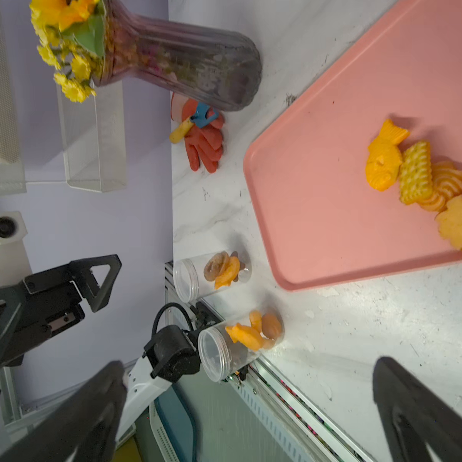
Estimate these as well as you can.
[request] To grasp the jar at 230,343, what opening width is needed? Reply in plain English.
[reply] Around 6.8 centimeters across.
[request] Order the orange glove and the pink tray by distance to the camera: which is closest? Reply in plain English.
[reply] The pink tray is closest.
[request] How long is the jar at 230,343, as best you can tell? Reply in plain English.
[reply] 13.5 centimeters.
